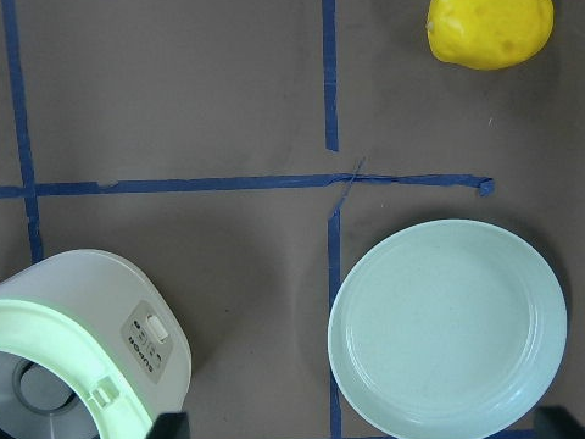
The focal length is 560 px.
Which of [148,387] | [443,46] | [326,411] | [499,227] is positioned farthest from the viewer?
[326,411]

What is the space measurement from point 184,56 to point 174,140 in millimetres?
66

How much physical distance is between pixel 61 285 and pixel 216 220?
13.9 cm

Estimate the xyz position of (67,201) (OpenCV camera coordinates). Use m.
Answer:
(-0.182, -0.014, 0.465)

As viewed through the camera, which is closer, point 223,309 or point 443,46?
point 443,46

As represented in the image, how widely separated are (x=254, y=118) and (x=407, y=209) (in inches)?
5.72

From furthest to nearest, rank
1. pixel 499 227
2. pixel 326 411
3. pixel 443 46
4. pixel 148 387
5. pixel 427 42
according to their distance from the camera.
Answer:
1. pixel 326 411
2. pixel 499 227
3. pixel 427 42
4. pixel 443 46
5. pixel 148 387

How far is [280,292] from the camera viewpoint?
0.479m

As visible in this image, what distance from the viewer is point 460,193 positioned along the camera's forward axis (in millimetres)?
459

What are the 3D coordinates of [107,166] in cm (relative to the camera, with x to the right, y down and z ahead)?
(-14.8, -4.3, 45.9)

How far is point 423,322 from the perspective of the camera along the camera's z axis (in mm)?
475

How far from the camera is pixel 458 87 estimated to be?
44.1cm

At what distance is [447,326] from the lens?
0.476m

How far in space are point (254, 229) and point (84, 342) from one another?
0.176 meters

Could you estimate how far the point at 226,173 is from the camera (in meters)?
0.459

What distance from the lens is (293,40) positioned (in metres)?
0.436

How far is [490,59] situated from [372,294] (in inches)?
8.06

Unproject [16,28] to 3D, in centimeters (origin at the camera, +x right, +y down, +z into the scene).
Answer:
(-21.0, -14.5, 43.7)

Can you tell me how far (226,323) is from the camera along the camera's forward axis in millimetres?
486

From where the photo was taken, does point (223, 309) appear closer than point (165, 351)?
No

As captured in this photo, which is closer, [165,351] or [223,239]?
[165,351]

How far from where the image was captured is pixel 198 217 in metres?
0.467

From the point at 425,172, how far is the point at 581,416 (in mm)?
270
